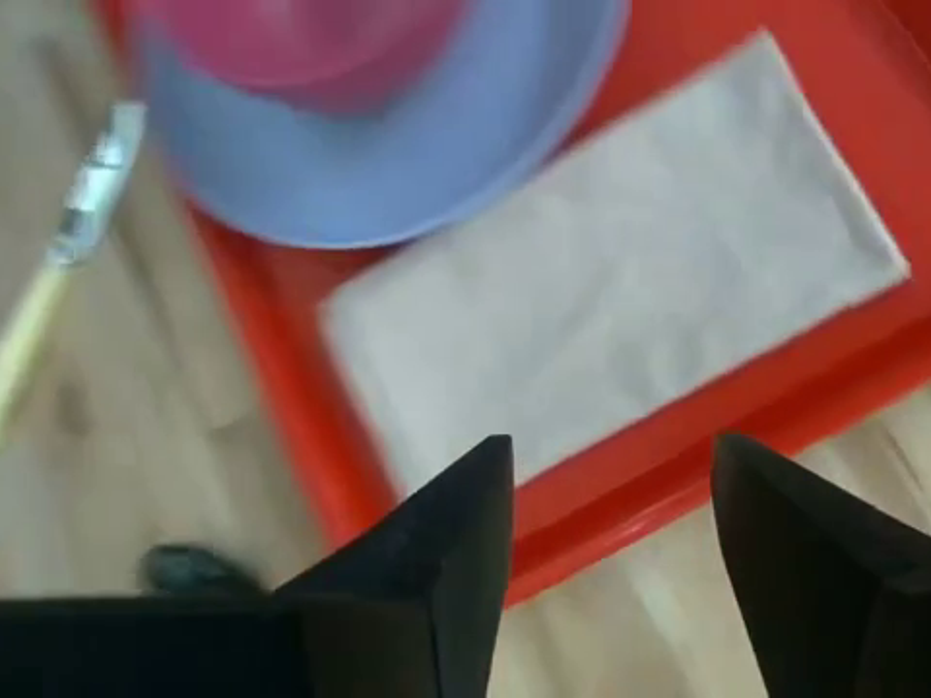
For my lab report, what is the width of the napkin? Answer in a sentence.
Edge to edge, the napkin spans 12 centimetres.

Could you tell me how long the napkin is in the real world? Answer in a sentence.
The longest visible dimension of the napkin is 23 centimetres.

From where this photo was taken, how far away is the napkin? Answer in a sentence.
From where the picture was taken, the napkin is about 28 centimetres away.

